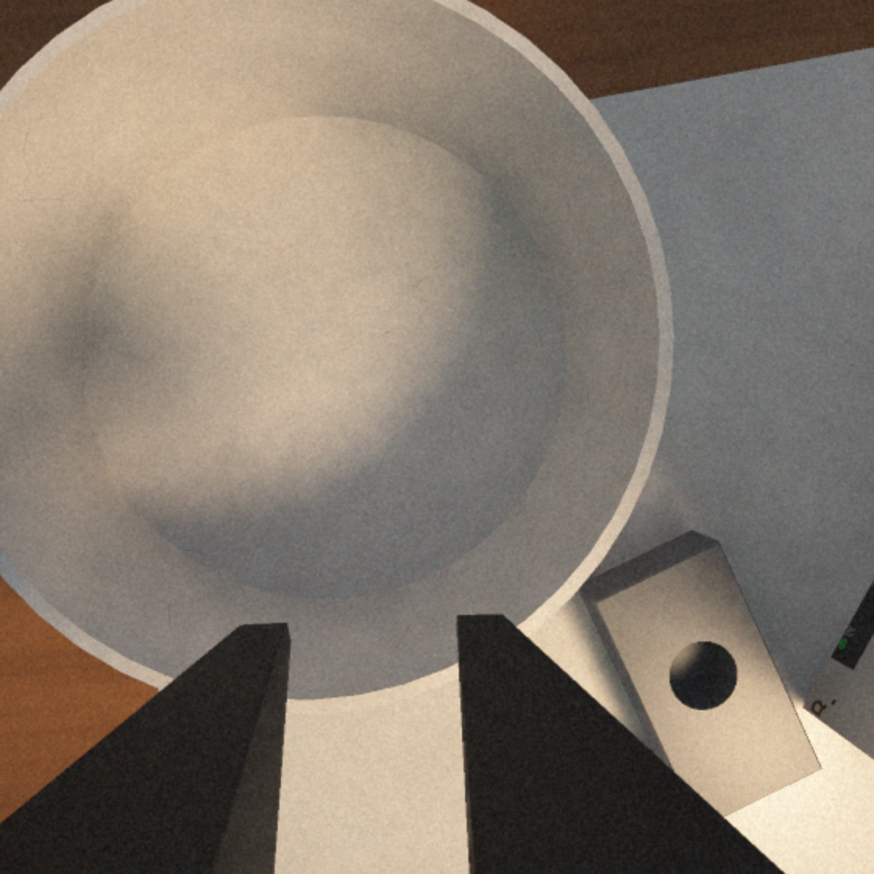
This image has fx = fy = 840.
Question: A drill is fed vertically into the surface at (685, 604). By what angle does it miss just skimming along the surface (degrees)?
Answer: 90

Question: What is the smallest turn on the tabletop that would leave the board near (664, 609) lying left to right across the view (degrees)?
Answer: 65

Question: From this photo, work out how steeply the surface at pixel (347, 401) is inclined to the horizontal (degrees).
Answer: 0

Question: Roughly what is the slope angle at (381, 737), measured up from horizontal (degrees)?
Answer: 0

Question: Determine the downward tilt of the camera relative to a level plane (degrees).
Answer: 86

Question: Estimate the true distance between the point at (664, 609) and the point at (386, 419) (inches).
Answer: 3

